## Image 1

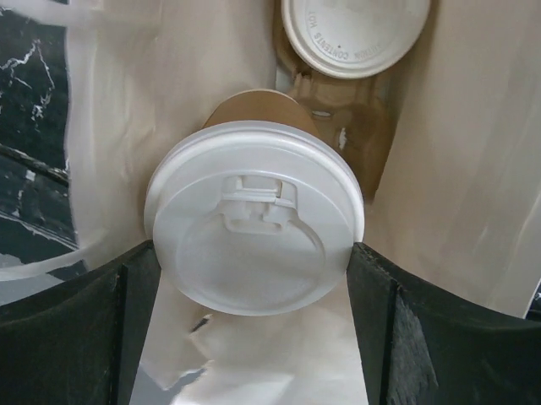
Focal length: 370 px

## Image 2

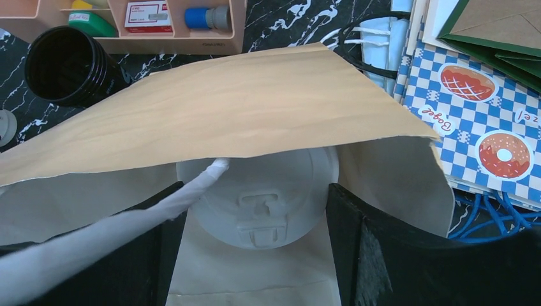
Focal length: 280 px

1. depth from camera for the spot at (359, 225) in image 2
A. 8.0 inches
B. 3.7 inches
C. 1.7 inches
B.
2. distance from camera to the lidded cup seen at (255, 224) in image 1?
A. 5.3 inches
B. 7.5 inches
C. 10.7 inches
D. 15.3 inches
A.
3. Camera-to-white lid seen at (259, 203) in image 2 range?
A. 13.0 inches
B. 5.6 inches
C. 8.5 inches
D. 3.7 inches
B.
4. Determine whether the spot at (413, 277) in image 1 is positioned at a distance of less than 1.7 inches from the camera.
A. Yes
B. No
B.
